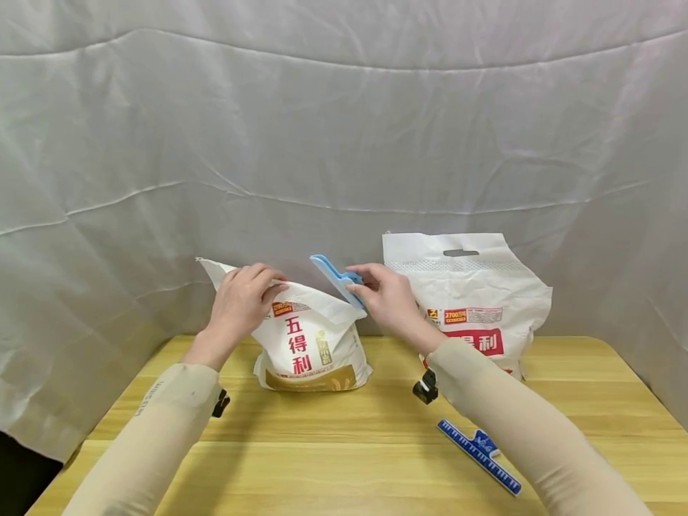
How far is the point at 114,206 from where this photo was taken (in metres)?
0.579

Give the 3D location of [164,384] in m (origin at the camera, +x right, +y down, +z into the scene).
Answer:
(-0.204, 0.159, 0.407)

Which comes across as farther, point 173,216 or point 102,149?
point 173,216

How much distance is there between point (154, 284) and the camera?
27.63 inches

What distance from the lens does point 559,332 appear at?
76.7cm

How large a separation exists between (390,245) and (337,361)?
0.248 m

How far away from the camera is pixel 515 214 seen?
574 millimetres

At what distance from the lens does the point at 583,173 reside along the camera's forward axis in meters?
0.511

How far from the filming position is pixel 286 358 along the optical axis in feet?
1.942

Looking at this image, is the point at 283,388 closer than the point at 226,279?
No

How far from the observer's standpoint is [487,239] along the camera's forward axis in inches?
20.71

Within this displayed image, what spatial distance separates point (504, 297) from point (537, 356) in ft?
0.903

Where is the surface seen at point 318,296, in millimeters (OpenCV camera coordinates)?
(-43, 73, 586)

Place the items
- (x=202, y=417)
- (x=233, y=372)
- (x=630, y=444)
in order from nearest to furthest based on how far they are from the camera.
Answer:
(x=202, y=417), (x=630, y=444), (x=233, y=372)

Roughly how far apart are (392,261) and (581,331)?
19.99 inches

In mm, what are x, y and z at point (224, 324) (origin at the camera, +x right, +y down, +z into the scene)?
(-163, 100, 483)

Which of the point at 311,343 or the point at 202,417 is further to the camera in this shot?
the point at 311,343

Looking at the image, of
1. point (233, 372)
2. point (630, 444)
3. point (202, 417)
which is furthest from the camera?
point (233, 372)

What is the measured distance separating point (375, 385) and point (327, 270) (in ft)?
1.014

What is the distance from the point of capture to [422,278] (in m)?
0.588

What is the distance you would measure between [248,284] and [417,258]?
28.1cm

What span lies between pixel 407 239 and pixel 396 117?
0.218 metres

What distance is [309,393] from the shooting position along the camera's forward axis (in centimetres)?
65.9
